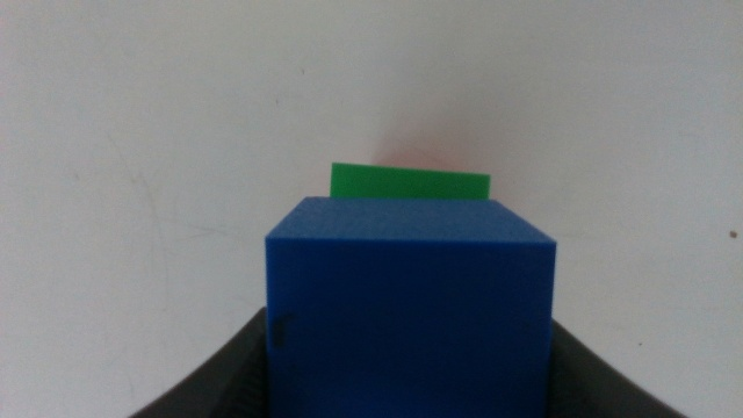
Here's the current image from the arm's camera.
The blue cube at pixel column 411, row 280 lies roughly 2.8 centimeters from the fingertips.
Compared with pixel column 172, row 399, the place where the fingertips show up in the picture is higher.
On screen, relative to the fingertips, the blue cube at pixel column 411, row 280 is higher.
